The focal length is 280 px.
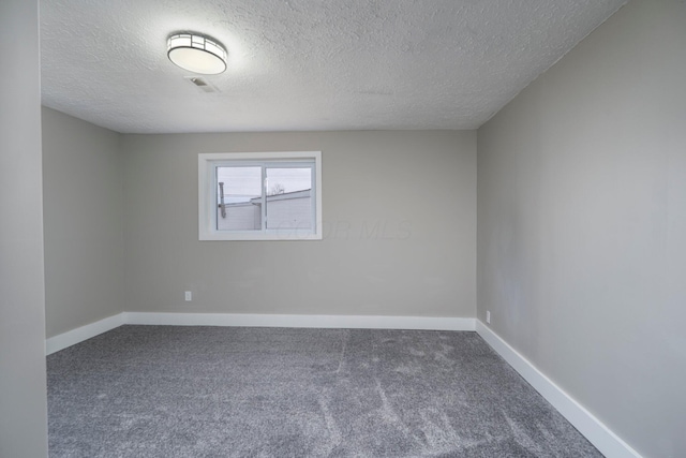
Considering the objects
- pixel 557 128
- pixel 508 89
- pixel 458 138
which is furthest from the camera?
pixel 458 138

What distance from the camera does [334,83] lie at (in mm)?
2211

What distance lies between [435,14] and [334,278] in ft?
8.75

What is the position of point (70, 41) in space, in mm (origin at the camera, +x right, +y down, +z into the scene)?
(-1644, -1130, 1702)

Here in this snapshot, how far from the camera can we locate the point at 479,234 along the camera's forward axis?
3219 millimetres

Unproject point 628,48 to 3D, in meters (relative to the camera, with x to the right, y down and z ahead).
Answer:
(1.41, -0.89, 1.39)

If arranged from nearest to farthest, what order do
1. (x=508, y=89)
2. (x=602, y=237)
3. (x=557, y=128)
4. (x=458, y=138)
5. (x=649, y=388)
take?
(x=649, y=388)
(x=602, y=237)
(x=557, y=128)
(x=508, y=89)
(x=458, y=138)

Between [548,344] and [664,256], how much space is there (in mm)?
1049

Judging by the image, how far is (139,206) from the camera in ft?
11.6

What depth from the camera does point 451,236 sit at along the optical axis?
3342 mm

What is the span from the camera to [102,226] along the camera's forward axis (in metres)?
3.32

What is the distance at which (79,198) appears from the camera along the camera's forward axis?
10.0 ft

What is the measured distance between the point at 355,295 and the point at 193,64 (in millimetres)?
2688

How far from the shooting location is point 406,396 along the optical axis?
2062 millimetres

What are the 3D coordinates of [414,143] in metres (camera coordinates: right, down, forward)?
(0.85, -1.02, 3.36)

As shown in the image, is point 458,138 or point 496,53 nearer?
point 496,53

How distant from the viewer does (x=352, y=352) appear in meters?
2.76

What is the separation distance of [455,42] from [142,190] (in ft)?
12.3

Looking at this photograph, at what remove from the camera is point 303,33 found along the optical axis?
1640mm

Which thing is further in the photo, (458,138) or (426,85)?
(458,138)

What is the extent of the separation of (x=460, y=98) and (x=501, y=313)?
2.03 meters

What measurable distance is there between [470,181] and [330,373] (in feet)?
8.40

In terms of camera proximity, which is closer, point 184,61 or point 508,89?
point 184,61
